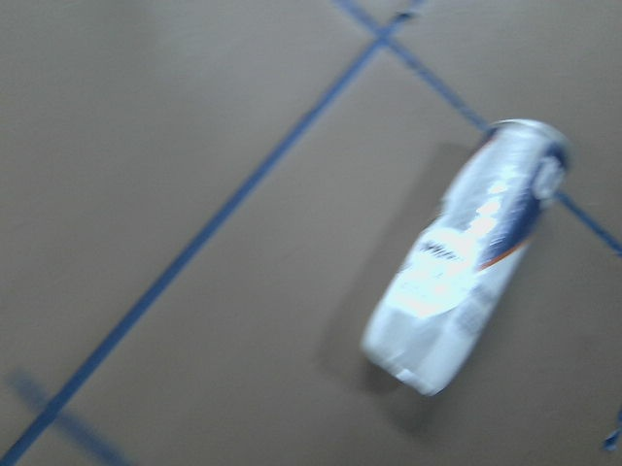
> How far off is the spot at pixel 554,214 from the spot at pixel 325,321? Give it in inches. Format: JSON
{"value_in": 9.5}
> Along the viewing direction, how far away is the spot at pixel 522,152? Give it in inches. Format: JSON
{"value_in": 14.3}
> Say how far the spot at pixel 105,37 is from the spot at pixel 207,419. Give it in inches. Format: JSON
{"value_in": 12.6}
> Depth estimate for the spot at pixel 347,68, please. Give it in inches. Format: JSON
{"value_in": 16.2}
> What's the camera's distance to the spot at pixel 325,321? Give it in inches. Format: JSON
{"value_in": 14.7}
> Estimate the true distance between the spot at pixel 347,68 and the spot at pixel 522,152. Give it in inches. Format: JSON
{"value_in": 6.6}
> Where along the depth axis is the spot at pixel 554,214, counting from the camera? Give it in inches. Format: JSON
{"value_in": 16.8}
